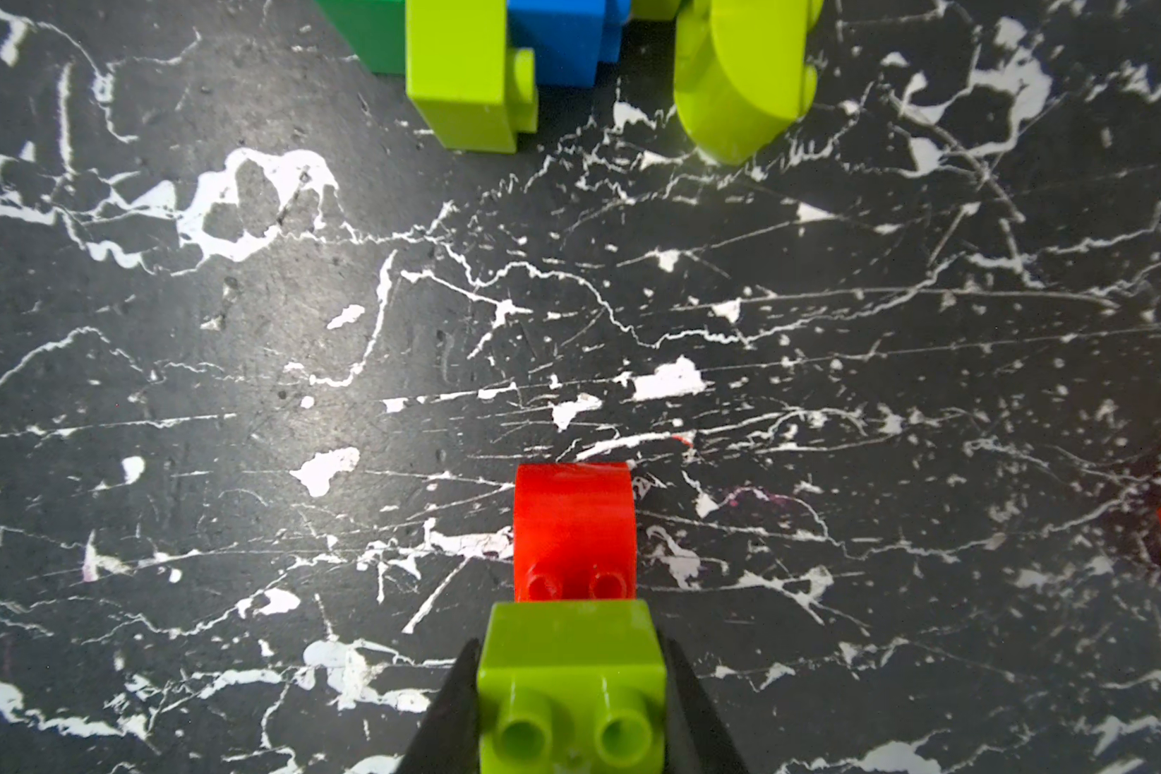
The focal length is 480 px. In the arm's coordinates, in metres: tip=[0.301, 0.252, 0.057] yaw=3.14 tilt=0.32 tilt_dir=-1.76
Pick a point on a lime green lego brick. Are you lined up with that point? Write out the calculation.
Lime green lego brick: pixel (571, 681)
Going straight down, the gripper lands at: (580, 666)
Error right in the image ≈ -0.002 m
Error up in the image ≈ 0.010 m (measured parallel to the ground, though from here the point appears below the landing spot)
Image right, in the arm's axes = (cos(yaw), sin(yaw)) = (cos(3.14), sin(3.14)) = (-1.000, 0.002)
Image up, in the arm's axes = (-sin(yaw), cos(yaw)) = (-0.002, -1.000)
Move = error right · image right + error up · image up = -0.002 · (-1.000, 0.002) + 0.010 · (-0.002, -1.000) = (0.002, -0.010) m
New position = tip + move = (0.301, 0.252) + (0.002, -0.010) = (0.303, 0.242) m
Length of the move = √(0.002² + (-0.010)²) = 0.010 m
Lined up (within 0.02 m)? 0.010 < 0.02, so yes
